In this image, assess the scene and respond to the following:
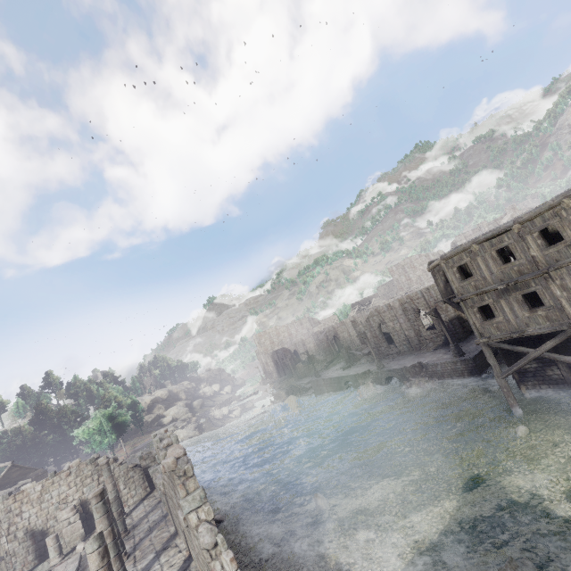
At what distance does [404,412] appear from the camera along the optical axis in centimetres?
2439

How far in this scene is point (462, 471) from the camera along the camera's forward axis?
1477 cm

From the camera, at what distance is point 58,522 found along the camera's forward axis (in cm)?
1952

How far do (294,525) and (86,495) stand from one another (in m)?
15.7

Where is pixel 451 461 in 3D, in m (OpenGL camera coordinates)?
(9.22, -9.82, -15.91)

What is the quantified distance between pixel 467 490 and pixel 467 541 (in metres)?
2.99

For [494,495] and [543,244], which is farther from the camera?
[543,244]

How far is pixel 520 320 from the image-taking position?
1591 cm

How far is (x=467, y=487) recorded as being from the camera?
1359cm

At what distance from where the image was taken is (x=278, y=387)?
188 ft

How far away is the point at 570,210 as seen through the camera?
43.7 feet

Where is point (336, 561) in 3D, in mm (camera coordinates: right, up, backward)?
(2196, -11818, -12219)

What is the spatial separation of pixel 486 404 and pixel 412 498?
30.9ft

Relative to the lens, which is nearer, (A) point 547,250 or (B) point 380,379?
(A) point 547,250

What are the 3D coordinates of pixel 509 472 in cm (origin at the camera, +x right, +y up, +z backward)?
(1044, -870, -1328)

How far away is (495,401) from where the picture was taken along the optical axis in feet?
63.8

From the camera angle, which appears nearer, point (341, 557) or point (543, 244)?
point (341, 557)

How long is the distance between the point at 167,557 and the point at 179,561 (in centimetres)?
129

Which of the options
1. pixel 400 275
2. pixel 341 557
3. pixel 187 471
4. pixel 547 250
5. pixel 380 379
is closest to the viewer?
pixel 187 471

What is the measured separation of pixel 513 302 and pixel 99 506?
2221 centimetres

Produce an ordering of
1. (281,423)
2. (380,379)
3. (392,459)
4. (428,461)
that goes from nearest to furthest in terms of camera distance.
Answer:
1. (428,461)
2. (392,459)
3. (380,379)
4. (281,423)

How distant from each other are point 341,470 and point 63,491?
64.6ft

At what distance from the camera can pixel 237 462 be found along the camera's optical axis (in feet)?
102
